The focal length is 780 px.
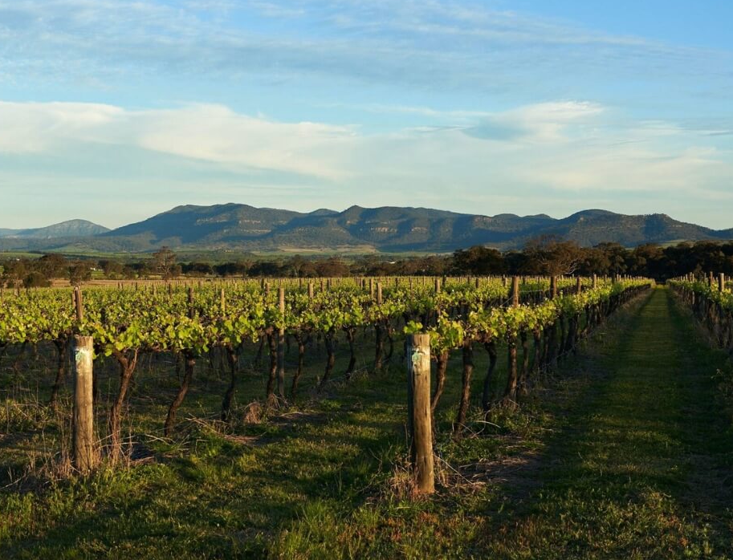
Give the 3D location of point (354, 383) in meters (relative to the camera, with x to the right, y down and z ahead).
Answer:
(-0.26, 2.29, 17.22)

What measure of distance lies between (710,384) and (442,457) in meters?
8.91

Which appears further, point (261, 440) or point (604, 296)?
point (604, 296)

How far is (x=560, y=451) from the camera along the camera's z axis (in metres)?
10.5

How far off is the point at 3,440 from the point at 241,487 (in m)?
4.88

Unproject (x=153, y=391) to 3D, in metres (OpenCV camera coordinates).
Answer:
(-4.66, 2.44, 17.28)

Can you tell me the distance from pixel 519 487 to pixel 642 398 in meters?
6.78

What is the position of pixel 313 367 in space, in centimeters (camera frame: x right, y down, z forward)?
(-145, 242, 2152)

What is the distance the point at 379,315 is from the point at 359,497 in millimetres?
10400

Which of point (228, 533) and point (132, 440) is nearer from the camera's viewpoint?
point (228, 533)

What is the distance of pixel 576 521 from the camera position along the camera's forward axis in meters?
7.38

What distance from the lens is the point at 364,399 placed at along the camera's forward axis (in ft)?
50.2

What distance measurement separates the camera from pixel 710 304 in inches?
1199

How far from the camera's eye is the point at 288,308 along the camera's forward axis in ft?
59.8

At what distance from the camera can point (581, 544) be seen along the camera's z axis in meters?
6.83

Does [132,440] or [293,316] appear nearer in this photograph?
[132,440]

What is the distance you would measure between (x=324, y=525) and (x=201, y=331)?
5.82 metres

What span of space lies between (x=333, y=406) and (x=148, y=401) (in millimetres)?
4208

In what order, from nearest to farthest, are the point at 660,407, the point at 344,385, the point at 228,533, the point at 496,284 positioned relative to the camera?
the point at 228,533 < the point at 660,407 < the point at 344,385 < the point at 496,284

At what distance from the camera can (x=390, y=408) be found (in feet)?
45.7

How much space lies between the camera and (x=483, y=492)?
844cm

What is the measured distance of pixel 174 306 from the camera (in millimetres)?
24114

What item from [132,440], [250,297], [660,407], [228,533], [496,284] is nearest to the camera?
[228,533]
